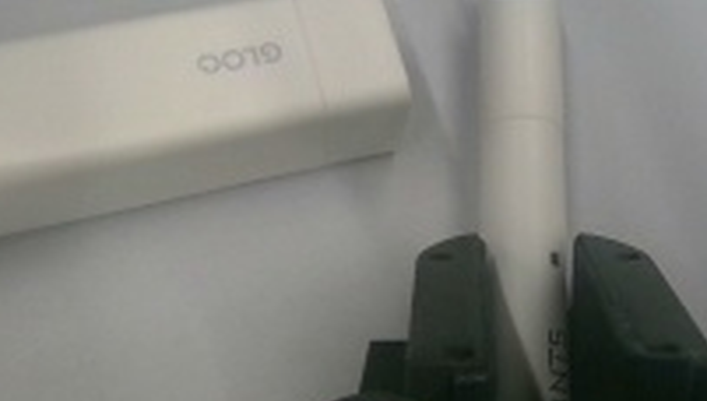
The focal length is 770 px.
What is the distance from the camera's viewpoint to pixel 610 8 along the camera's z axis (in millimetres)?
130

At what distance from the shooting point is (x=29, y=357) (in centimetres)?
10.7

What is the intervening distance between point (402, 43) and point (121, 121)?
0.049 meters

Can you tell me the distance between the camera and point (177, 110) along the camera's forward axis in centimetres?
9.8

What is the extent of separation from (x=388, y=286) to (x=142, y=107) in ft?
0.136

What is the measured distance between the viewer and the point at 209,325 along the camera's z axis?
0.359ft

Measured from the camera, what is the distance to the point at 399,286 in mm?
112

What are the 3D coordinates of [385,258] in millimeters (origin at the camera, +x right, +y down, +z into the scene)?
(5, 9, 114)

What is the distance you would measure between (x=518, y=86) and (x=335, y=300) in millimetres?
40

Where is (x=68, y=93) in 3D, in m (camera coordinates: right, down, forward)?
(-0.034, -0.013, 0.098)

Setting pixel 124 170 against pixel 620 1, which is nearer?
pixel 124 170

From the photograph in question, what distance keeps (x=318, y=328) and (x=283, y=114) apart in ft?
0.102

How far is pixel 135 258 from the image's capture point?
0.368 feet

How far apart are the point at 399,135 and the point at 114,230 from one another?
4.3 cm

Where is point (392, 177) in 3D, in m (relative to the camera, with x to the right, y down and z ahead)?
(0.006, -0.003, 0.118)

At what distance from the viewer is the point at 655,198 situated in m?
0.118

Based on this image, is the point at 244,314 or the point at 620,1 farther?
the point at 620,1

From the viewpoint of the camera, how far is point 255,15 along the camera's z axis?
0.103m

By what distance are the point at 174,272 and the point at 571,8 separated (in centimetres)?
7.8

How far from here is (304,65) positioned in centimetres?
10.1
